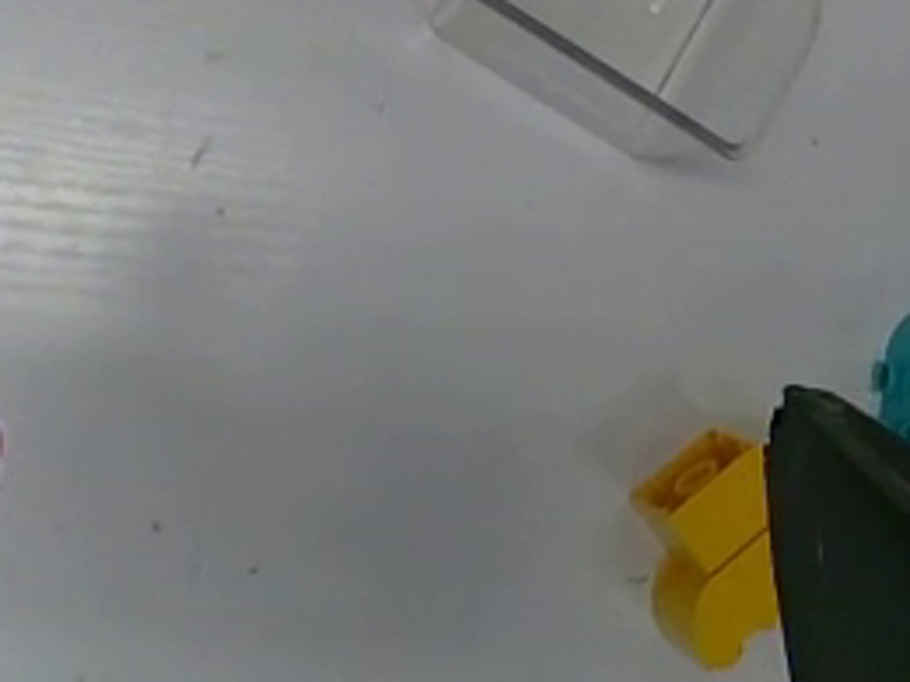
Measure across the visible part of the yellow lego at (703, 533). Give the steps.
True size ≈ 6.0 cm
Endpoints: (694, 443), (718, 666)
Apparent size = √((718 − 694)² + (666 − 443)²) = 224 px
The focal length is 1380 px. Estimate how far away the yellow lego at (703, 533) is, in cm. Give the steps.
Depth = focal length × true size / apparent size = 1380 × 6.0 / 224 = 37.0 cm
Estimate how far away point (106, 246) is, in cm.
36.0
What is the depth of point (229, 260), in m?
0.365
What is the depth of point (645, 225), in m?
0.385
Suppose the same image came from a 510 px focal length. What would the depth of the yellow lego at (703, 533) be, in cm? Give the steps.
Depth = focal length × true size / apparent size = 510 × 6.0 / 224 = 13.7 cm
